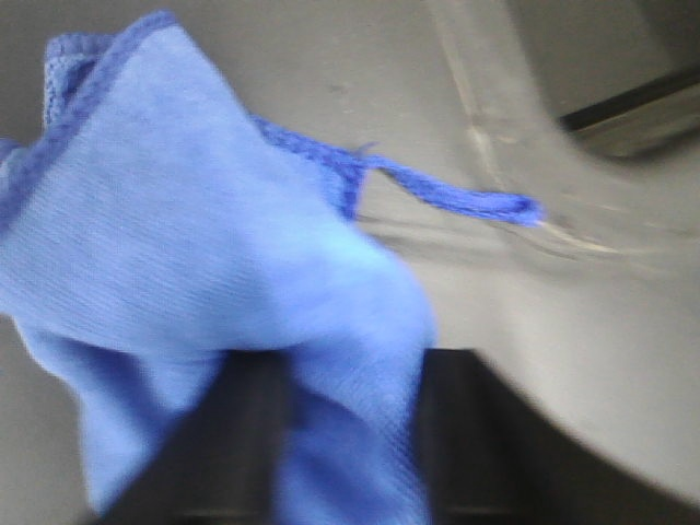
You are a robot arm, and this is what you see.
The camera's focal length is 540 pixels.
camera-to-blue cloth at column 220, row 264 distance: 11.4 cm.
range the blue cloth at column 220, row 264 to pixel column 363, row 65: 8.1 cm.
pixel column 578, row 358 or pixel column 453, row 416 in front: Pixel column 453, row 416.
